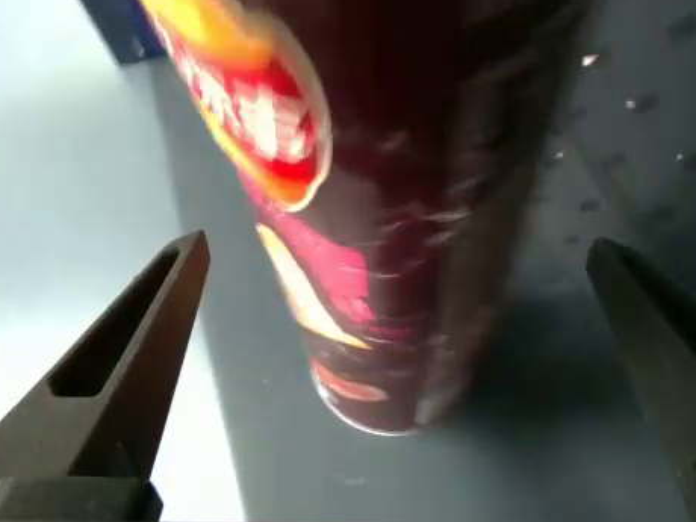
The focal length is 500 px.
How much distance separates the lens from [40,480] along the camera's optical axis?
0.210ft

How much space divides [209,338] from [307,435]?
0.229 ft

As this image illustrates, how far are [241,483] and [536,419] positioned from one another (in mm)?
128

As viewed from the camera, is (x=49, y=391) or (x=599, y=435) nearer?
(x=49, y=391)

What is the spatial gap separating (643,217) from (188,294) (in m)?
0.148

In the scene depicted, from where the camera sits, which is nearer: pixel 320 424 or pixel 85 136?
pixel 320 424

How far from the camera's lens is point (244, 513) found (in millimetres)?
203

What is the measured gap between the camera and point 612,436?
204 millimetres

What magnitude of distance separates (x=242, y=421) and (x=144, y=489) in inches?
6.55

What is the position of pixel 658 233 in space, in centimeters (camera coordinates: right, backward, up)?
(10.3, -16.1, 0.9)

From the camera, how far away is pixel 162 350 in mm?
94

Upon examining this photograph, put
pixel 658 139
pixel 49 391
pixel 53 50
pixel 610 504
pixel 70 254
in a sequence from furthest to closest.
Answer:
1. pixel 53 50
2. pixel 70 254
3. pixel 610 504
4. pixel 658 139
5. pixel 49 391

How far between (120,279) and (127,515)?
0.231 meters

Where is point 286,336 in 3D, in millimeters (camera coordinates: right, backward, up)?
(-29, -244, -36)

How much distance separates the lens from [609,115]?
0.165m

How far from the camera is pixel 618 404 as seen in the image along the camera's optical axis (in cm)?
20.8

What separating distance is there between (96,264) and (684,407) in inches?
10.95

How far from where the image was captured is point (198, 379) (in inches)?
9.32

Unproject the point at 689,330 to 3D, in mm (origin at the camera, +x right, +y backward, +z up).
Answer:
(61, -86, -12)

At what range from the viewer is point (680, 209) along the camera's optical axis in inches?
5.87

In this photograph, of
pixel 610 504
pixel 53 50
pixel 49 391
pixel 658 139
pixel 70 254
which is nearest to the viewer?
pixel 49 391

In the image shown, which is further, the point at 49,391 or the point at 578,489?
the point at 578,489

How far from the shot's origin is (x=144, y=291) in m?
0.099
